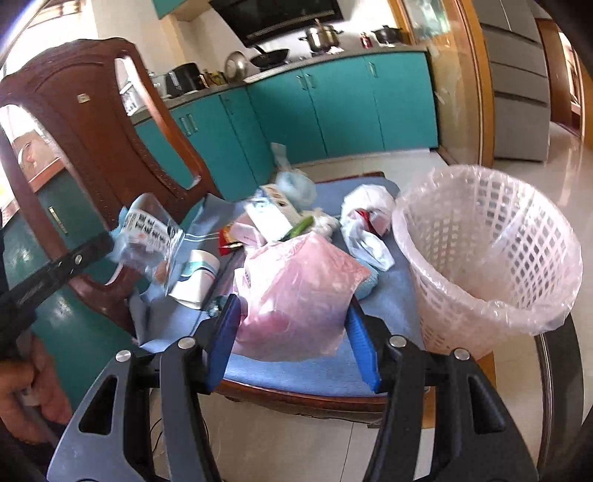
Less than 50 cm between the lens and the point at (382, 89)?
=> No
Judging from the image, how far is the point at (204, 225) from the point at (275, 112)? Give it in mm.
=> Approximately 1262 mm
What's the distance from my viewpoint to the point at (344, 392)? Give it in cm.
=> Approximately 16.2 cm
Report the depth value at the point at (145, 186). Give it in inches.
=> Approximately 14.2 in
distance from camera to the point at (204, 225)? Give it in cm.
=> Approximately 50.0 cm
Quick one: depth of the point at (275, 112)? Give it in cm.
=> Approximately 141.8 cm
